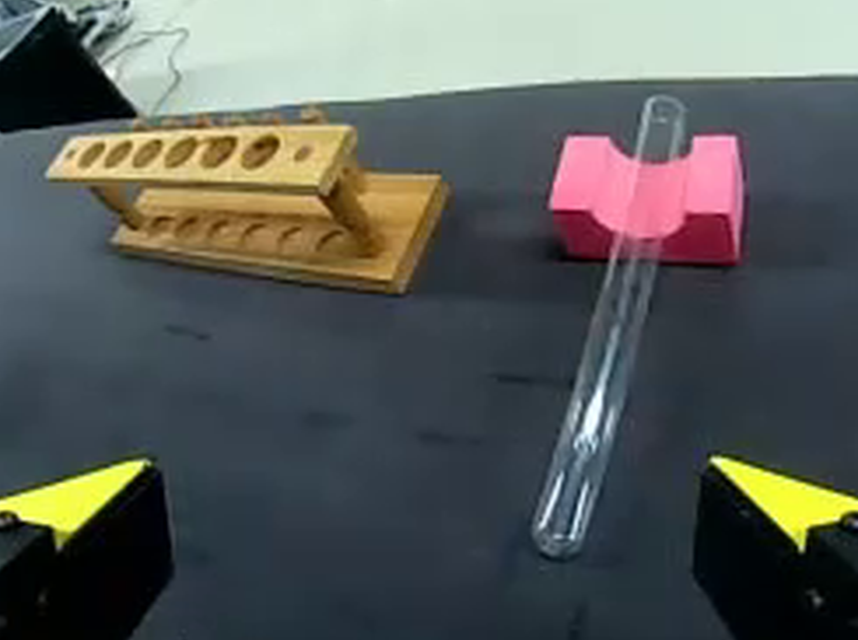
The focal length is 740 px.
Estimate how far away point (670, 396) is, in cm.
27.6
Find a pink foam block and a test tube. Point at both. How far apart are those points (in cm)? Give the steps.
Pink foam block: at (688, 204), depth: about 29.0 cm
Test tube: at (625, 292), depth: about 30.6 cm
Gap across the image: about 4.3 cm
Depth gap = 30.6 - 29.0 = 1.6 cm
Straight-line distance = sqrt(gap across the image^2 + depth gap^2) = sqrt(4.3^2 + 1.6^2) = 4.6 cm
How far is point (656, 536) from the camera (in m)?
0.243
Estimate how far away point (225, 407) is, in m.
0.357
